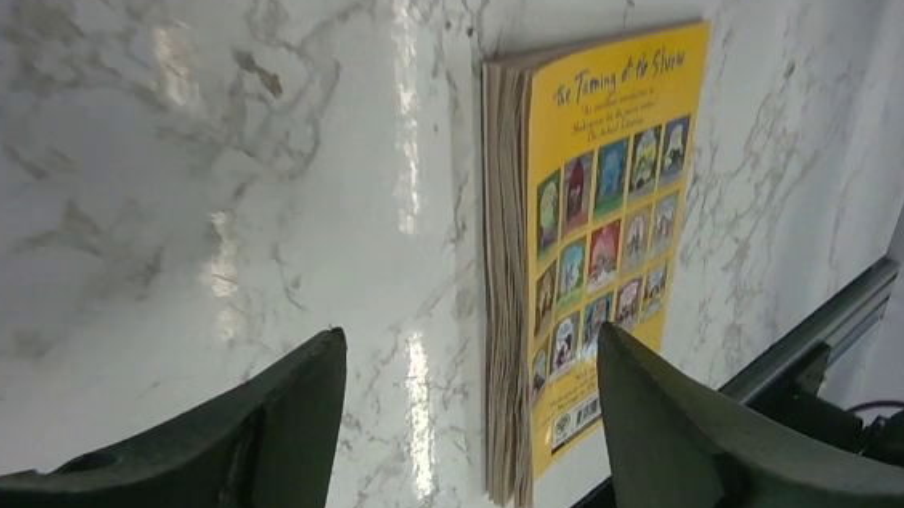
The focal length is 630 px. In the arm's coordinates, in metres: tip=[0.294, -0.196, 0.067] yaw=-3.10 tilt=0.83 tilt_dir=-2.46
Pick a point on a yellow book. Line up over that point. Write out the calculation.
Yellow book: at (590, 124)
Spot straight below the gripper: (342, 263)
Gap right in the picture: about 0.102 m
Gap up in the picture: about 0.030 m
Picture right, in the arm's axes = (cos(yaw), sin(yaw)) = (cos(-3.10), sin(-3.10)) = (-0.999, -0.042)
Picture up, in the arm's axes = (-sin(yaw), cos(yaw)) = (0.042, -0.999)
Move = gap right * picture right + gap up * picture up = 0.102 * (-0.999, -0.042) + 0.030 * (0.042, -0.999) = (-0.101, -0.034) m
Target = tip + move = (0.294, -0.196) + (-0.101, -0.034) = (0.193, -0.230) m
Length of the move = sqrt((-0.101)^2 + (-0.034)^2) = 0.107 m
Lined up before moving (within 0.02 m)? 0.107 >= 0.02, so no
